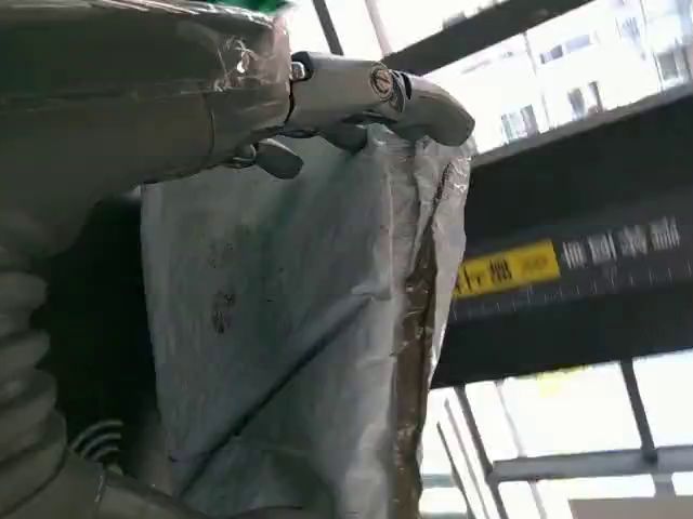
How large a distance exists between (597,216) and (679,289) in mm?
63

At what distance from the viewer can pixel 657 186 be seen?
253 millimetres

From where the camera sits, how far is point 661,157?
0.250 meters

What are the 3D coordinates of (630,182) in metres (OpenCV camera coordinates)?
(0.163, -0.044, 0.258)

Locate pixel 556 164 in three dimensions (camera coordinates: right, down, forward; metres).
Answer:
(0.125, -0.057, 0.271)

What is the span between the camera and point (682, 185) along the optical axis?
0.249 metres

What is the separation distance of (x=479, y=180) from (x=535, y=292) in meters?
0.081

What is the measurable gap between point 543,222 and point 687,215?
0.250ft

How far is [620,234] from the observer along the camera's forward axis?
0.266 metres

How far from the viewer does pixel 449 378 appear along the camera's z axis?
33.0 cm

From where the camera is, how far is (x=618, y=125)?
10.00 inches

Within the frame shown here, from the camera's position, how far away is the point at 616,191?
0.262 meters

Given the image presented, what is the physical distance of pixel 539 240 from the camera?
284 millimetres

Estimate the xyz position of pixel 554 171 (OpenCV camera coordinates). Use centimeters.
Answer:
(12.5, -5.3, 27.2)

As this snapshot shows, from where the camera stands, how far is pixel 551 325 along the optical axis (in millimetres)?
294
